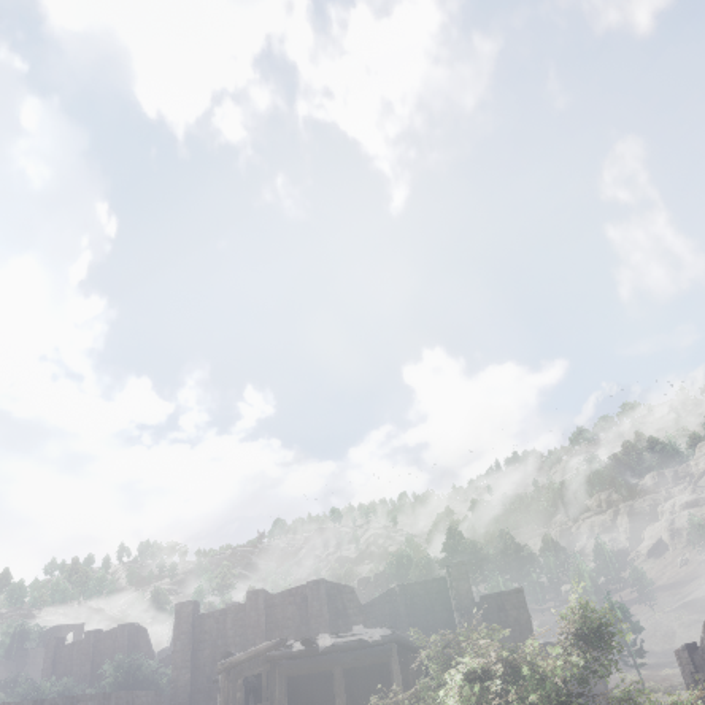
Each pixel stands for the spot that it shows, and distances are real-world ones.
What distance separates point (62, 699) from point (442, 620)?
1074 inches

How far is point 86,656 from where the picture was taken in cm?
5905

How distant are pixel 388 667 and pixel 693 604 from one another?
67.6 meters

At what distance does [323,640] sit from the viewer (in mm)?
21622

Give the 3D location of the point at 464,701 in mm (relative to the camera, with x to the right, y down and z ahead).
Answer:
(1355, 4001, 5875)

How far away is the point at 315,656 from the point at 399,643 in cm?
416

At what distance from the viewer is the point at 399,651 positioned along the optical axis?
906 inches

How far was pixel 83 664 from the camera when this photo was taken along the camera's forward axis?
58809mm

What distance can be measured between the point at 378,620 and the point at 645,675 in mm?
32208

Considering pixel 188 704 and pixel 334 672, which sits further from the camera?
pixel 188 704

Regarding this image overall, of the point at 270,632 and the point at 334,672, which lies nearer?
the point at 334,672

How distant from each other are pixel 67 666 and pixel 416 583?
41993 millimetres

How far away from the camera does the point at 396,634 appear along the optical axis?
21273 millimetres

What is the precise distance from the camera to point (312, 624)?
34802 millimetres

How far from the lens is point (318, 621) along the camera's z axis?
114 ft

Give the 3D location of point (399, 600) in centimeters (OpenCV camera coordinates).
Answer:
(438, 2057, 4278)

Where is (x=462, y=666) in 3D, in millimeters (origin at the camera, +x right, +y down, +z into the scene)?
(1443, 3886, 6334)

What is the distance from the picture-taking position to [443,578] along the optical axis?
1713 inches

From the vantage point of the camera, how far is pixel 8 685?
75.3 metres

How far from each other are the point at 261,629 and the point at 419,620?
14.1 metres
